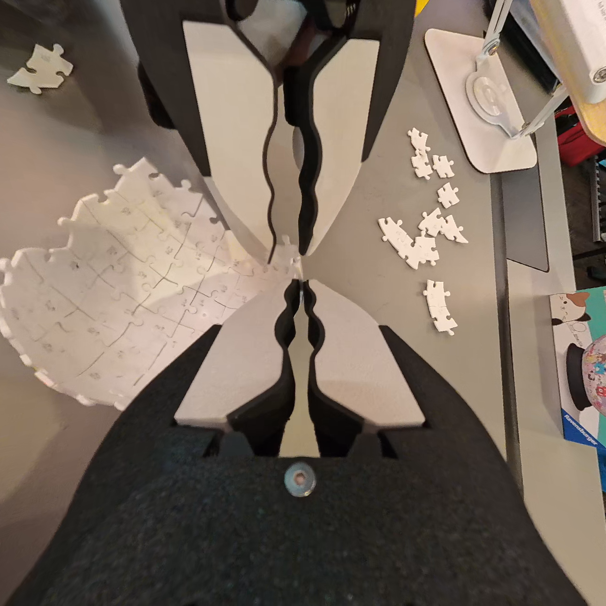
Find the depth of the surface at (361,399). Report lengths in inches.
Answer:
2.7 inches
camera to the surface at (373,557) distance pls
Report lengths in inches.
Answer:
1.6 inches
Estimate how far from the lens the surface at (466,35) is. Report lengths in inches.
Answer:
15.7 inches
farther from camera: the surface at (9,261) or the surface at (568,520)?
Answer:
The surface at (568,520)
